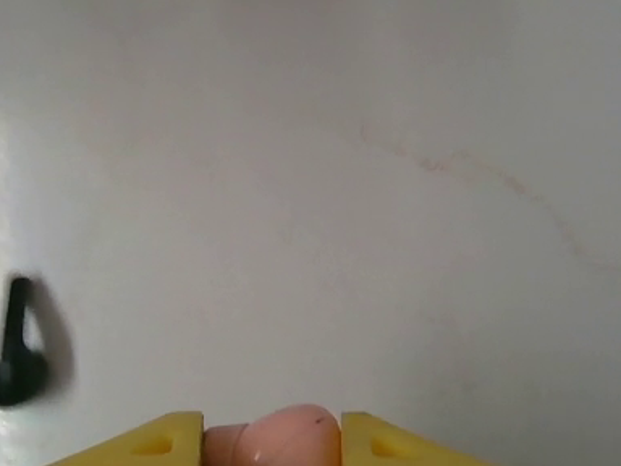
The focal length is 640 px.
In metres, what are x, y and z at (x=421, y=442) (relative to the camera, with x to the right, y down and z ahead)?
(0.014, 0.027, 0.082)

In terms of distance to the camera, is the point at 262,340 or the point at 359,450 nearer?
the point at 359,450

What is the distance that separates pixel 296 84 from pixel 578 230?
0.077 m

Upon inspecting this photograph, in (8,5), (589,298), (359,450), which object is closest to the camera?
(359,450)

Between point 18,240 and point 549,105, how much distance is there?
0.140 meters

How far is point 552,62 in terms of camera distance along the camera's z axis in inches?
6.36

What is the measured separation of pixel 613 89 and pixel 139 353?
0.133m

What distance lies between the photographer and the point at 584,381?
0.148 meters

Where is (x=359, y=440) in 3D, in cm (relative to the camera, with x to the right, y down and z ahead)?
(0.6, 2.7, 8.2)

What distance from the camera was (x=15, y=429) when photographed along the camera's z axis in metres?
0.155

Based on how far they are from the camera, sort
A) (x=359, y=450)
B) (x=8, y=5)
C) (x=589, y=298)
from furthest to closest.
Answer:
(x=8, y=5), (x=589, y=298), (x=359, y=450)

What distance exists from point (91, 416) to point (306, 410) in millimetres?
87

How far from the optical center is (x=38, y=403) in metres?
0.156

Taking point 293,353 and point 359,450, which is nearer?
point 359,450

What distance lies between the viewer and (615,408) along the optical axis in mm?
147

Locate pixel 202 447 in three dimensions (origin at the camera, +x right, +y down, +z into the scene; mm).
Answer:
(-14, 27, 80)

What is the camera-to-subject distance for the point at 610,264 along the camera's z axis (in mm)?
152

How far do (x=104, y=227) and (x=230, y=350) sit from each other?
4.6 cm

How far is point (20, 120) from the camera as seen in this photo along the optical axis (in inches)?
6.68

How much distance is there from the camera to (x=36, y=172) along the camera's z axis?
0.546 feet

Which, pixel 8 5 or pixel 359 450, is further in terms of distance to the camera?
pixel 8 5

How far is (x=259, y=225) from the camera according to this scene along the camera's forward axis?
159 millimetres
